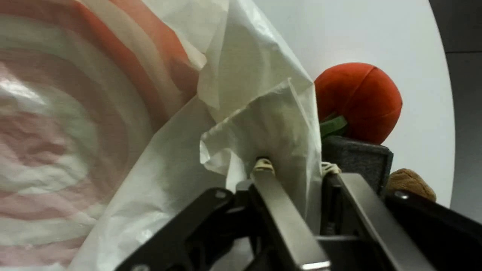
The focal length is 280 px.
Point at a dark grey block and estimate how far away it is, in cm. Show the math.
Pixel: (356, 158)
Endpoints: (327, 137), (389, 175)
Span in pixels = sqrt((389 - 327)^2 + (175 - 137)^2) = 73 px
Physical span: about 5.7 cm
Distance from the camera = focal length * physical span / span in pixels = 280 * 5.7 / 73 = 21.9 cm
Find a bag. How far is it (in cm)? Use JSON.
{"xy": [169, 180], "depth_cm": 21.7}
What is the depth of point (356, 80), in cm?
23.3
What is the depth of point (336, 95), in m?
0.240
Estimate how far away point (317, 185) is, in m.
0.142
